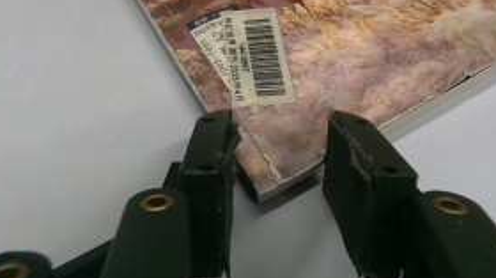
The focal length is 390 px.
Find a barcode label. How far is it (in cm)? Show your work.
Location: (252, 59)
Edges: (230, 60), (284, 55)
Size in the image = √((284 − 230)² + (60 − 55)²) = 54 px
Real size ≈ 1.8 cm
Distance from the camera = focal length × real size ÷ size in the image = 390 × 1.8 ÷ 54 = 13.0 cm
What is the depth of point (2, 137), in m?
0.117
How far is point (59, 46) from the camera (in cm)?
13.7
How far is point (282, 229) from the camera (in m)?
0.104
